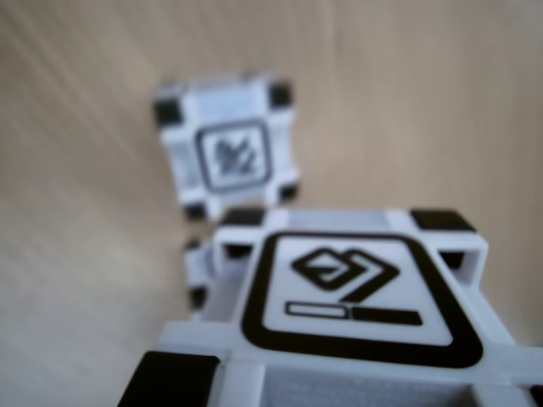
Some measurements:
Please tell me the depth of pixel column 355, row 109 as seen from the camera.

122 mm

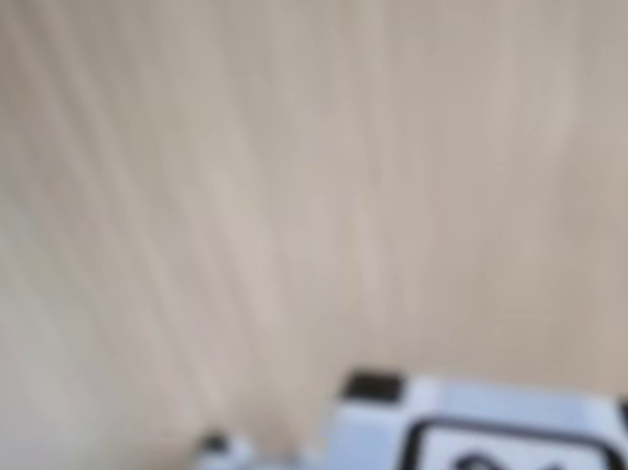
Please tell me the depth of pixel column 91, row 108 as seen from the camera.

149 mm

